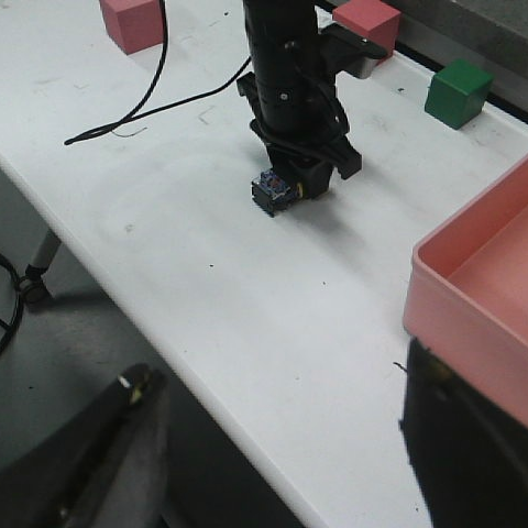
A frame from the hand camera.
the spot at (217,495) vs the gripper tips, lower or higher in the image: lower
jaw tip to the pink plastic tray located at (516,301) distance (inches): 16.5
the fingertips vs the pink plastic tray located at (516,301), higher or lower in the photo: lower
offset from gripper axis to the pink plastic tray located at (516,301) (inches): right: 8.2, down: 5.5
